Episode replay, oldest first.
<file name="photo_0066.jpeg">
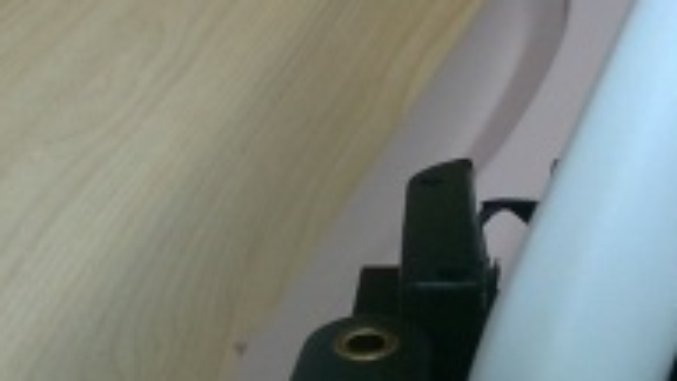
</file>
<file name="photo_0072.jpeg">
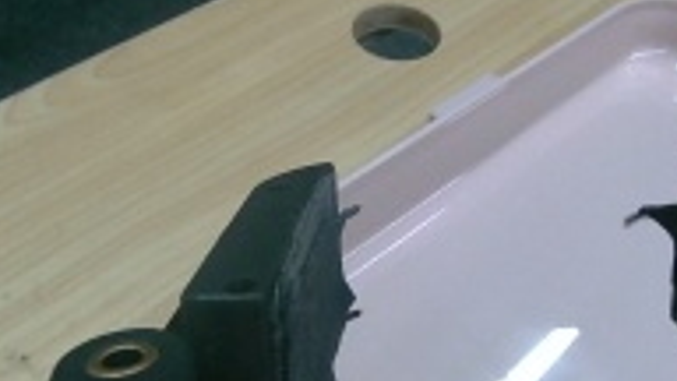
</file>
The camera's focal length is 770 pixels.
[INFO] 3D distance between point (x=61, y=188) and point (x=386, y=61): 6.9 inches
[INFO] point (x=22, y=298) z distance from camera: 12.7 inches
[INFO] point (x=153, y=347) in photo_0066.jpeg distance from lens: 11.6 inches
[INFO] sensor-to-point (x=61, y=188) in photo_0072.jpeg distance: 14.2 inches
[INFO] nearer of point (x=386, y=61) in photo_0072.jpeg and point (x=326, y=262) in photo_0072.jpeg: point (x=326, y=262) in photo_0072.jpeg
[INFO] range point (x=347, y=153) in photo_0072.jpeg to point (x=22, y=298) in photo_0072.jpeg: 6.0 inches
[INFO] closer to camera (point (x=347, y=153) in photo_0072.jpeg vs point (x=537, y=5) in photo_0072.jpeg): point (x=347, y=153) in photo_0072.jpeg
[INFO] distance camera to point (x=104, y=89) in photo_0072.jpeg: 15.9 inches
